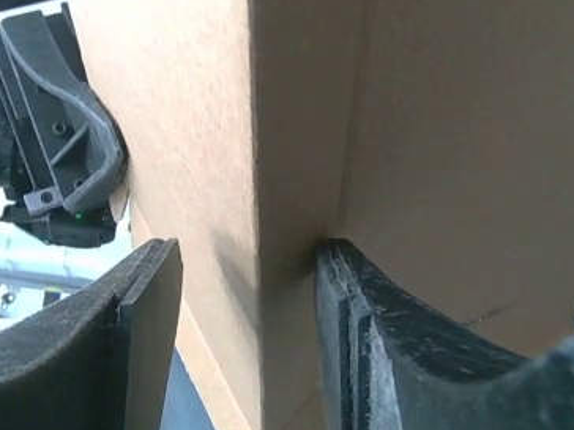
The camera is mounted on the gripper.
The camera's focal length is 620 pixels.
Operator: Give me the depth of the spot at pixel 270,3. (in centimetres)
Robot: It's 9.2 centimetres away.
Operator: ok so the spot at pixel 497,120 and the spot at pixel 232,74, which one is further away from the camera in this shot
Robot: The more distant is the spot at pixel 497,120.
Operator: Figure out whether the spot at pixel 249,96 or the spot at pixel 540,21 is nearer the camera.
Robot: That's the spot at pixel 249,96.
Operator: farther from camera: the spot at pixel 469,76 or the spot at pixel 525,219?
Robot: The spot at pixel 525,219, I'd say.
